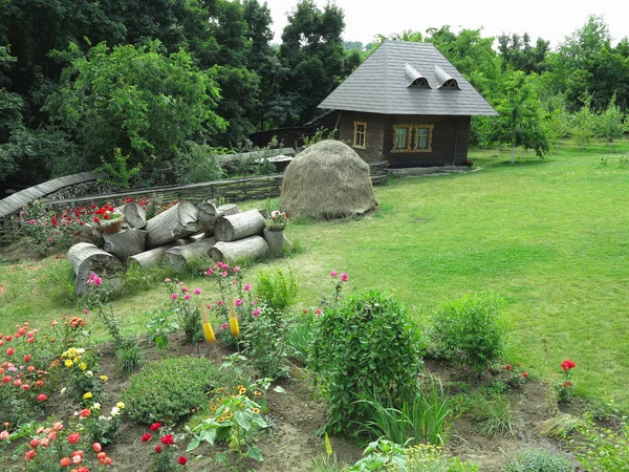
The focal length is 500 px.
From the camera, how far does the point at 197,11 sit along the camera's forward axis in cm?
2305

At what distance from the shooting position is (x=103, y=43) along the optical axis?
50.4 ft

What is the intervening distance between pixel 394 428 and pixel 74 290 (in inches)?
231

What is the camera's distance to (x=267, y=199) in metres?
14.3

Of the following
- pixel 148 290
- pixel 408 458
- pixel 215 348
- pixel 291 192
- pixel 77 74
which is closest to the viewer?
pixel 408 458

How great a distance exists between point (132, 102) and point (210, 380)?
11519 millimetres

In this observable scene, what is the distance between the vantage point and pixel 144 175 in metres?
15.8

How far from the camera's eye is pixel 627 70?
34875mm

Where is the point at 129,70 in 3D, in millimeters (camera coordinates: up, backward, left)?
(4908, -15000, 5500)

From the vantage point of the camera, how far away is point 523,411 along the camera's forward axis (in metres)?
4.54

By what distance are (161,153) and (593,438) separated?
15285mm

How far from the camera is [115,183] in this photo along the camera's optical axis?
571 inches

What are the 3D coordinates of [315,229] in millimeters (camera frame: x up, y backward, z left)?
(159, -11805, -12)

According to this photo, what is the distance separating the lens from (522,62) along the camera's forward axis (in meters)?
50.1

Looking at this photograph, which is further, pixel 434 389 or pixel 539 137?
pixel 539 137

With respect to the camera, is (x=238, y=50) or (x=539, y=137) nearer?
(x=539, y=137)

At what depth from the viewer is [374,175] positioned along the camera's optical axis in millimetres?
17812

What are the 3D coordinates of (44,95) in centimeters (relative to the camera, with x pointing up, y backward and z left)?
(465, -1677, 897)

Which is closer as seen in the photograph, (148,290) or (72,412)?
(72,412)

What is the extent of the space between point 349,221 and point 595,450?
898 cm

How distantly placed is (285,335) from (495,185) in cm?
1326

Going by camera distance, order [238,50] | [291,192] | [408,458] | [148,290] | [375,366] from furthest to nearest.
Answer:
[238,50] > [291,192] > [148,290] > [375,366] > [408,458]

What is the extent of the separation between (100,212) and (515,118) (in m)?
18.0
